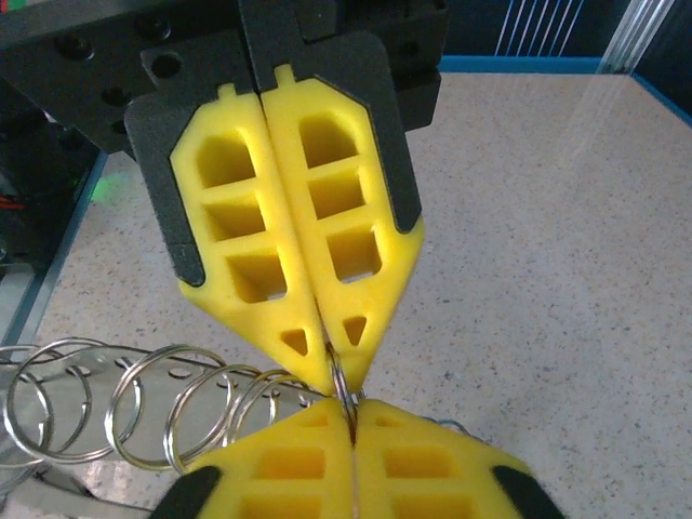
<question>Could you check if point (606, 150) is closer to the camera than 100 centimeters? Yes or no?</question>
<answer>yes</answer>
